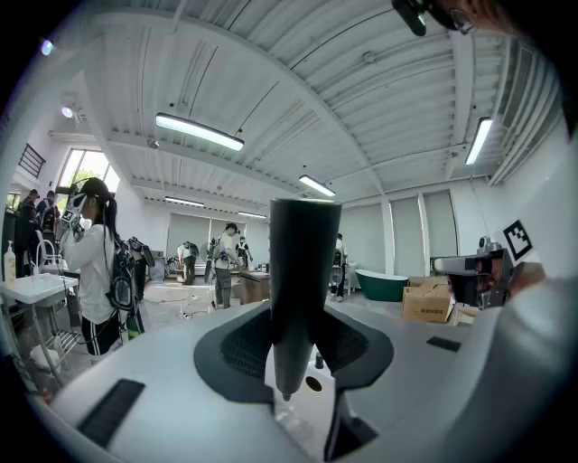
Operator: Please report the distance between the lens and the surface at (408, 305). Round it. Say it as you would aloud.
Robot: one hundred sixty-five centimetres
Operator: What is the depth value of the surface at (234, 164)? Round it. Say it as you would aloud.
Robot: two hundred fifty-two centimetres
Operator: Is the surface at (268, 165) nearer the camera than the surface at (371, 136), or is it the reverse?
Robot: the surface at (371, 136)
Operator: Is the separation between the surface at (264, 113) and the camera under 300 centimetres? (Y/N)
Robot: Y
